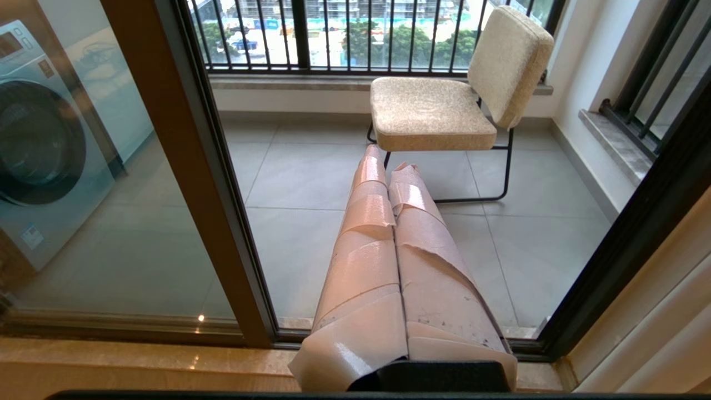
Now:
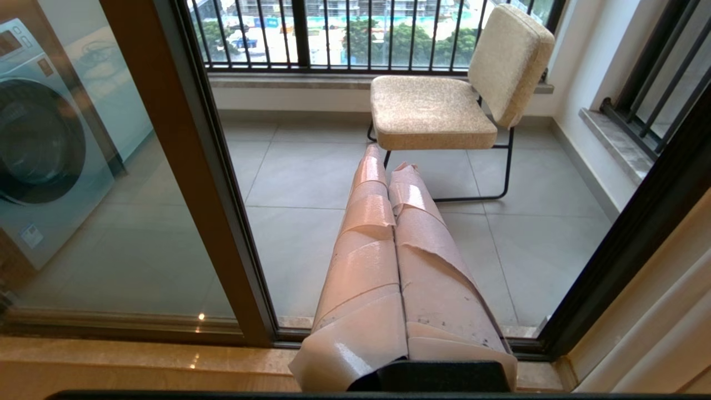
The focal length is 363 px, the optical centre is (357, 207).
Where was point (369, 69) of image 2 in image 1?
[368, 70]
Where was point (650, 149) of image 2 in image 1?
[649, 150]
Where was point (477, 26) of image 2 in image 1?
[477, 28]
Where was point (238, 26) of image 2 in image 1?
[238, 28]
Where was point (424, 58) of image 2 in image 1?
[423, 60]
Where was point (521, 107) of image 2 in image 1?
[521, 108]
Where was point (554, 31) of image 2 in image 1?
[553, 33]
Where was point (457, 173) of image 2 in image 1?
[457, 174]
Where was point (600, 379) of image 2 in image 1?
[601, 380]
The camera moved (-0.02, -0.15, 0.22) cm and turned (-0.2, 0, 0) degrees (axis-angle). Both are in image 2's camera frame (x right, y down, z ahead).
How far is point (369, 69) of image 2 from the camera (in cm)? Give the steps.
Match in image 1: (368, 70)
Lens distortion: small
Without the rotation = (368, 70) rotated by (0.2, 0, 0) degrees = (368, 69)
Disparity in x = 368 - 369 = -1 px, too small to triangulate
Depth by eye ~ 225.9 cm
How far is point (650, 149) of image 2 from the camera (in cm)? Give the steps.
Match in image 1: (649, 150)
Lens distortion: small
Without the rotation = (649, 150) rotated by (0.2, 0, 0) degrees = (649, 149)
Disparity in x = 649 - 650 = -1 px, too small to triangulate
Depth by eye ~ 159.1 cm
